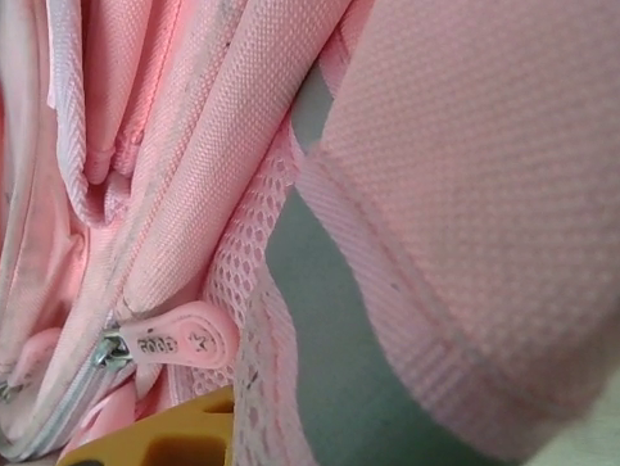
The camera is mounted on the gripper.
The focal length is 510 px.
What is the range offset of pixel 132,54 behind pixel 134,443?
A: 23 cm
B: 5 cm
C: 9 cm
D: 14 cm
B
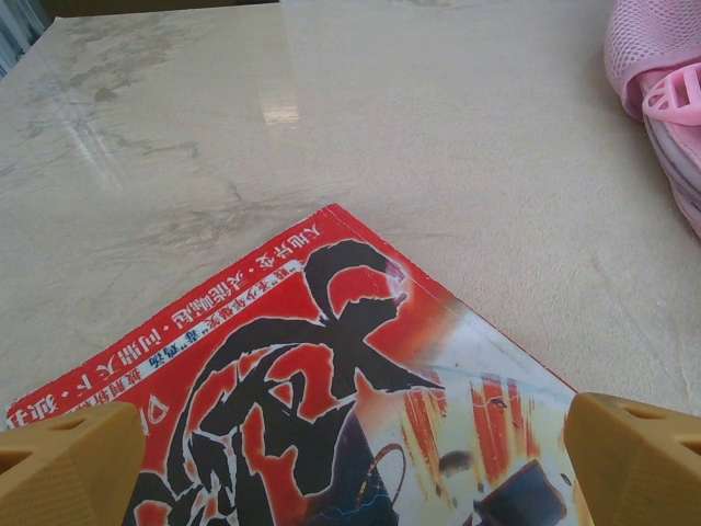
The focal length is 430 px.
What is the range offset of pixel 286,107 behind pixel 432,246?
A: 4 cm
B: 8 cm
B
